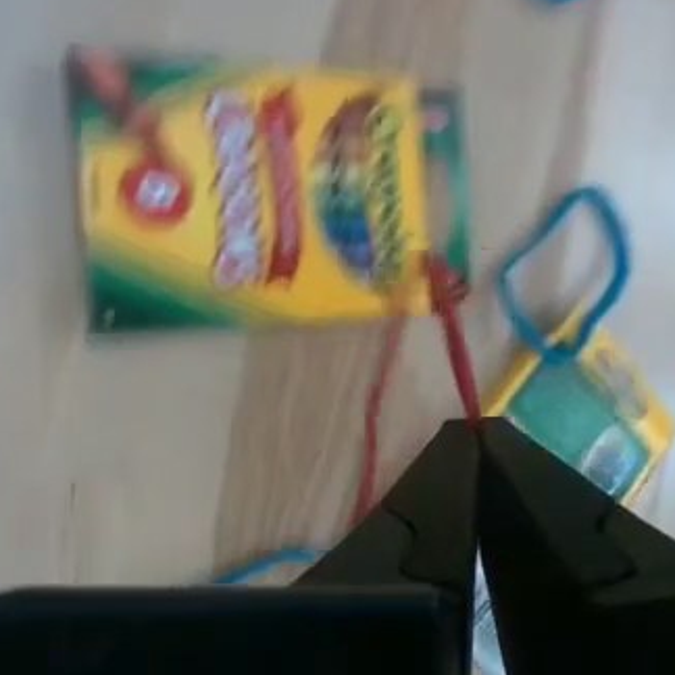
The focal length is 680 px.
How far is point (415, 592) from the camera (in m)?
0.035
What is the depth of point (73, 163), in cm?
17.2
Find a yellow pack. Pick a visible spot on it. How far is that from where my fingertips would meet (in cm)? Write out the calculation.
Where the fingertips would meet: pixel (481, 449), depth ≈ 11.0 cm
Yellow pack: pixel (255, 167), depth ≈ 18.3 cm
Forward = object depth − fingertip depth = 18.3 − 11.0 = 7.3 cm
Right of the fingertips ≈ -5.5 cm
Down from the fingertips ≈ -6.4 cm
Total distance = √(forward² + right² + down²) = √(7.3² + (-5.5)² + (-6.4)²) = 11.2 cm
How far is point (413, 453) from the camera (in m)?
0.218
